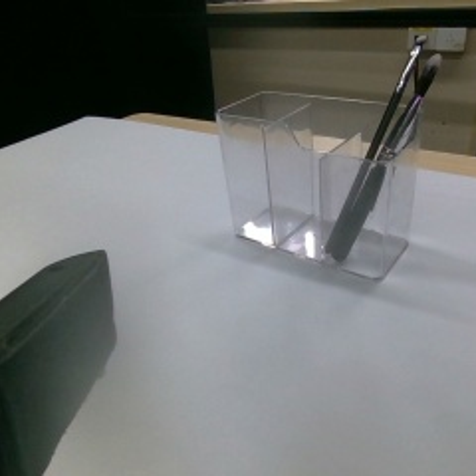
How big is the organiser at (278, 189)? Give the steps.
Physical size ≈ 13.0 cm
Edge pixels: (227, 176), (413, 193)
Apparent size = √((413 − 227)² + (193 − 176)²) = 187 px
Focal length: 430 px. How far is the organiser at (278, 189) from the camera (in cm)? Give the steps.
Depth = focal length × physical size / apparent size = 430 × 13.0 / 187 = 29.9 cm
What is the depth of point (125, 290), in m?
0.299
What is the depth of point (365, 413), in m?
0.204
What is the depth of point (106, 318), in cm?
8.7
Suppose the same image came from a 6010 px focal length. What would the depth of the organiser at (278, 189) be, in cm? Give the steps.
Depth = focal length × physical size / apparent size = 6010 × 13.0 / 187 = 417.8 cm
